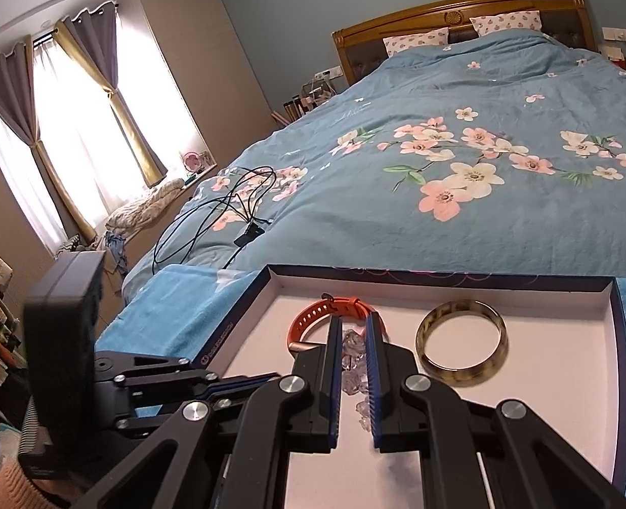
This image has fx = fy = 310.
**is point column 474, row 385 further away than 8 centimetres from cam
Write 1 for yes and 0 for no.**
1

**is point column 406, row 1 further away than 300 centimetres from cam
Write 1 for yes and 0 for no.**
0

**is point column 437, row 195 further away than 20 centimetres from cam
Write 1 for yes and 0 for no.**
1

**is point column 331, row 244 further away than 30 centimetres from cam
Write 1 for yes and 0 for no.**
1

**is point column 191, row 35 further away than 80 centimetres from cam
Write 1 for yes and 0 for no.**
1

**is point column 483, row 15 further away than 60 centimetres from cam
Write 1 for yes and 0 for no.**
1

